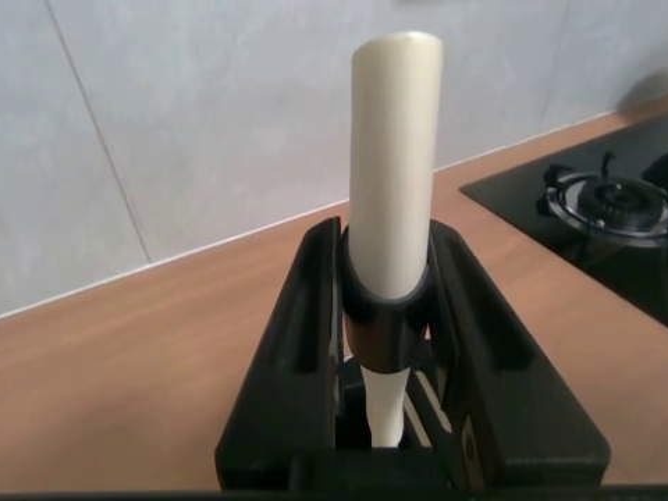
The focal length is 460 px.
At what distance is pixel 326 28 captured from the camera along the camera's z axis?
1.864ft

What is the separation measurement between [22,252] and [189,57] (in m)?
0.300

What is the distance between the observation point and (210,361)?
483 millimetres

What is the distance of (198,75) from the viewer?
20.66 inches

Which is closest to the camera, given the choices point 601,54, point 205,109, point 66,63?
point 66,63

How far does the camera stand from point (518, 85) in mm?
791

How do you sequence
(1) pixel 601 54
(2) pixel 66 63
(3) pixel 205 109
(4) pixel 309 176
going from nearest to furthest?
(2) pixel 66 63 < (3) pixel 205 109 < (4) pixel 309 176 < (1) pixel 601 54

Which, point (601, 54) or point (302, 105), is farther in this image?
point (601, 54)

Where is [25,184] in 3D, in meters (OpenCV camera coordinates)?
(-0.336, -0.072, 0.499)

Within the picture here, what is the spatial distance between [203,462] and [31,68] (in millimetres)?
409

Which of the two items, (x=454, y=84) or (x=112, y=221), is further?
(x=454, y=84)

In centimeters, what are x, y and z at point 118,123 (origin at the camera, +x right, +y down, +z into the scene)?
(-24.0, -14.3, 51.2)

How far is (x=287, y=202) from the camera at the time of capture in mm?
686

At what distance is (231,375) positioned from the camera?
46.9 centimetres

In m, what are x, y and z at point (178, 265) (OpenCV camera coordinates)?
(-0.211, 0.020, 0.622)

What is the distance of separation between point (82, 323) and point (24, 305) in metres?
0.098

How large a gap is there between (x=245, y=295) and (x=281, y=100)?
25.6 cm

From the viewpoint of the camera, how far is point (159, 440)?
413 mm

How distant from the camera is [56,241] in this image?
54.8 centimetres

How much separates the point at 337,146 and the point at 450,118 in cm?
21.6

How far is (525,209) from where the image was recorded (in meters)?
0.682

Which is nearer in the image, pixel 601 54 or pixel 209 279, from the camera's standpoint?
pixel 209 279

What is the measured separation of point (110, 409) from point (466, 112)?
675mm
